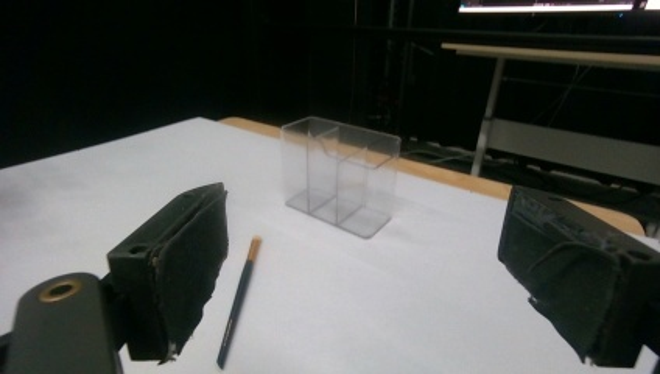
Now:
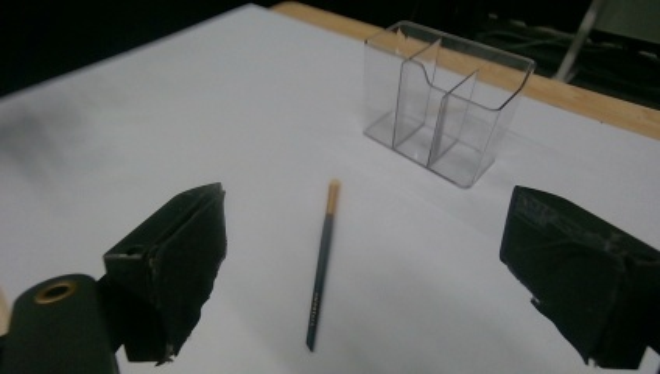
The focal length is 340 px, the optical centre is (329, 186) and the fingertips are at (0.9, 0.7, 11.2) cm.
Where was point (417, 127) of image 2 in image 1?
[330, 198]
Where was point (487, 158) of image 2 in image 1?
[385, 216]
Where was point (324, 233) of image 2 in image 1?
[242, 276]
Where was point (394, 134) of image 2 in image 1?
[308, 202]
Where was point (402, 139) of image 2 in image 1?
[316, 206]
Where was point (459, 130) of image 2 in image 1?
[362, 198]
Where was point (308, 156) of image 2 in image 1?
[236, 221]
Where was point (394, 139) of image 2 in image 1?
[309, 206]
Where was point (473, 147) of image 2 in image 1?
[375, 210]
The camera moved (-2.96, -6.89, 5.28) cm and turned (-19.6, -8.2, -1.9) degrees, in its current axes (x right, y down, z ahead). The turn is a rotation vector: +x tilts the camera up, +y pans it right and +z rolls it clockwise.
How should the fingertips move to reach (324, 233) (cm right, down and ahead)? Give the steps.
Match in image 1: (242, 276)
Lens distortion: small
Without the rotation = (242, 276) rotated by (19.6, 8.2, 1.9) degrees = (294, 155)
Disparity in y = 155 − 233 = -78 px
Pixels from centre = 155 − 186 = -31 px
Depth = (focal length × move down − pixels from centre × move ahead) / disparity = (340 × (-6.89) − (-31) × 5.28) / (-78) = (-2342.6 − (-163.68)) / (-78) = -2178.92 / (-78) = 27.9 cm
Right of the camera = (x − centre x) × depth / focal length = (324 − 329) × 27.9 / 340 = -0.4 cm
Down from the camera = (y − centre y) × depth / focal length = (233 − 186) × 27.9 / 340 = 3.9 cm
From the fingertips = (right, down, depth) − fingertips = (-0.4, 3.9, 27.9) − (0.9, 0.7, 11.2) = (-1.3, 3.2, 16.7) cm
Would closing now pinch that exact spot? no
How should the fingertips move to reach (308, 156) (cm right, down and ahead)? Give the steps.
Match in image 1: (236, 221)
Lens distortion: small
Without the rotation = (236, 221) rotated by (19.6, 8.2, 1.9) degrees = (286, 101)
Disparity in y = 101 − 156 = -55 px
Pixels from centre = 101 − 186 = -85 px
Depth = (focal length × move down − pixels from centre × move ahead) / disparity = (340 × (-6.89) − (-85) × 5.28) / (-55) = (-2342.6 − (-448.8)) / (-55) = -1893.8 / (-55) = 34.4 cm
Right of the camera = (x − centre x) × depth / focal length = (308 − 329) × 34.4 / 340 = -2.1 cm
Down from the camera = (y − centre y) × depth / focal length = (156 − 186) × 34.4 / 340 = -3.0 cm
From the fingertips = (right, down, depth) − fingertips = (-2.1, -3.0, 34.4) − (0.9, 0.7, 11.2) = (-3.0, -3.7, 23.2) cm
Would closing now pinch that exact spot? no
